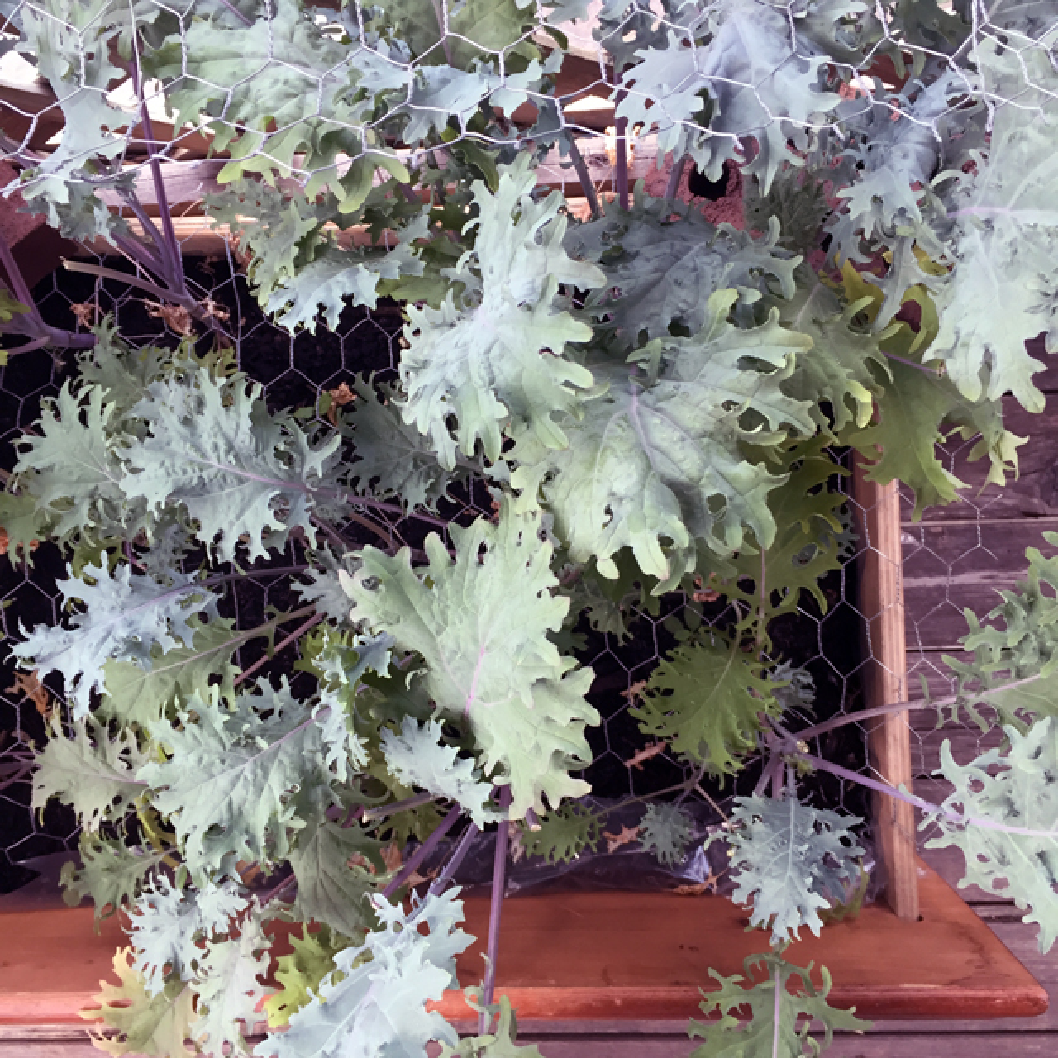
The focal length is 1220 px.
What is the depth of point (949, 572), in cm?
124.0
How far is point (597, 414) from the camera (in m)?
0.772
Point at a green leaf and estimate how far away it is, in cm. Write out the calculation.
Pixel: (490, 648)
Endpoints: (430, 536), (569, 794)
Size in the image = sqrt((569 - 430)**2 + (794 - 536)**2) = 293 px
True size ~ 19.1 cm
Distance from the camera = focal length * true size / size in the image = 1220 * 19.1 / 293 = 79.5 cm
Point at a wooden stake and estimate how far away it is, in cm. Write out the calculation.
Pixel: (886, 685)
Endpoints: (857, 467), (906, 919)
Size in the image = sqrt((906 - 857)**2 + (919 - 467)**2) = 455 px
True size ~ 42.3 cm
Distance from the camera = focal length * true size / size in the image = 1220 * 42.3 / 455 = 113.4 cm
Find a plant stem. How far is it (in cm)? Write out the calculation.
Pixel: (495, 915)
Endpoints: (481, 1034), (508, 786)
Size in the image = sqrt((508 - 481)**2 + (1034 - 786)**2) = 249 px
True size ~ 18.8 cm
Distance from the camera = focal length * true size / size in the image = 1220 * 18.8 / 249 = 92.1 cm
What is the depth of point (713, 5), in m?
0.762
